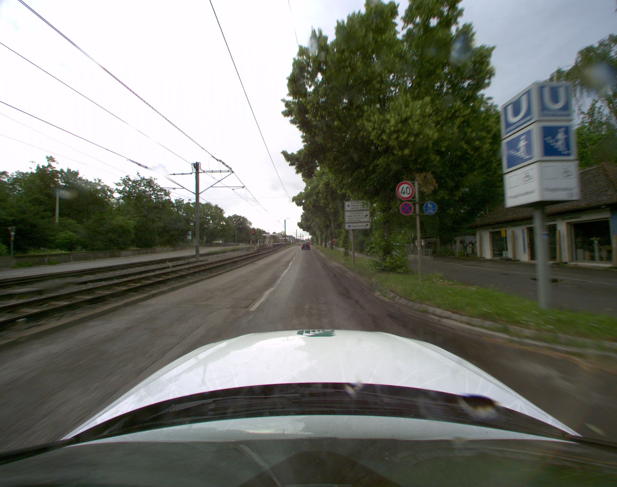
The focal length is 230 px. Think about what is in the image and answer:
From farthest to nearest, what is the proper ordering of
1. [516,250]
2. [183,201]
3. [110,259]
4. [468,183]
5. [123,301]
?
[183,201] > [110,259] > [516,250] > [468,183] > [123,301]

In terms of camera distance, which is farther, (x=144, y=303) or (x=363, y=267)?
(x=363, y=267)

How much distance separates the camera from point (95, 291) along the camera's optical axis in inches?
295

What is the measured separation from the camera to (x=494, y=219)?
18.6m

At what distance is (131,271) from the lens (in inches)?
455

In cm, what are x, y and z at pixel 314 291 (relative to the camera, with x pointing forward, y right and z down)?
(771, 4, 163)

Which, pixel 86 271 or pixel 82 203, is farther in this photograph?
pixel 82 203

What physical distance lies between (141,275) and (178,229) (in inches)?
1797

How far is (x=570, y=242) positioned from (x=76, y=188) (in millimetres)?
64525

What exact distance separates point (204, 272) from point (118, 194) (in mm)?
54194

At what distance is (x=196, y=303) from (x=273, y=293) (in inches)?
87.4

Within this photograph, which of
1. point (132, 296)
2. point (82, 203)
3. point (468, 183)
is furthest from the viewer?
point (82, 203)

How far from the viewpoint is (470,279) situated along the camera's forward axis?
865 cm

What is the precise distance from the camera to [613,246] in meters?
11.3

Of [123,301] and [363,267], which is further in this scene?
[363,267]

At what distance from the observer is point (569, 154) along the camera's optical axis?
13.7 feet

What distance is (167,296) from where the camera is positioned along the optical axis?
672 cm

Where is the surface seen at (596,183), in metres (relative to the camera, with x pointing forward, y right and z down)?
(12.99, 15.95, -3.24)

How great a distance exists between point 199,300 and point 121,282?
4.51 m

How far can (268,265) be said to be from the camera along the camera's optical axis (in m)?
16.9

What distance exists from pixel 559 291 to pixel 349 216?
35.4 feet

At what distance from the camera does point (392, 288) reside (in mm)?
6509

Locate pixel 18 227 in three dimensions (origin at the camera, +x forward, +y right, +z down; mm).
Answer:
(22663, -28890, -1408)
